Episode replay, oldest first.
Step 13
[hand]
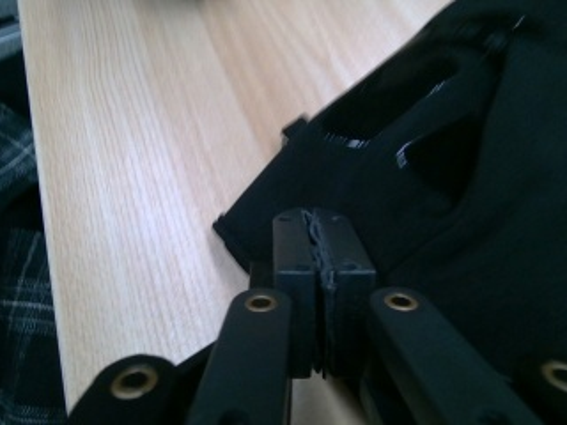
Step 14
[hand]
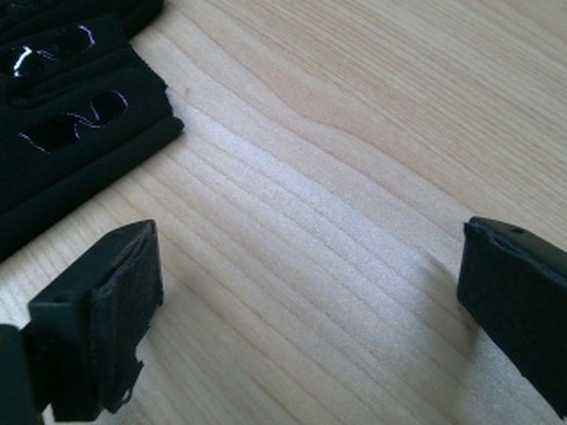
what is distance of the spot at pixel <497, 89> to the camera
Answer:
5.6 in.
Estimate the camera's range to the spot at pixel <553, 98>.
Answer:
5.5 in.
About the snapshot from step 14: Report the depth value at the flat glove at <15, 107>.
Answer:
4.4 in.
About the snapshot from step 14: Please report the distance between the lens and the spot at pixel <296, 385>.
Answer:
3.8 in.
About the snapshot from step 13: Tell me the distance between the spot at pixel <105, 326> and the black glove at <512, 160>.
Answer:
5.2 in.
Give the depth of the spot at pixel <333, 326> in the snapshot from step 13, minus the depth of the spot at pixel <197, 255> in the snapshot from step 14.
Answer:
-1.3 in.
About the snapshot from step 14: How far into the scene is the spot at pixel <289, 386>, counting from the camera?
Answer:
3.7 in.
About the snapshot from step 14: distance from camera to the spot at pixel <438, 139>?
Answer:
5.1 in.
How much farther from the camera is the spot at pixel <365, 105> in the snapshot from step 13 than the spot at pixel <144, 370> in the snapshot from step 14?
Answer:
1.4 in.
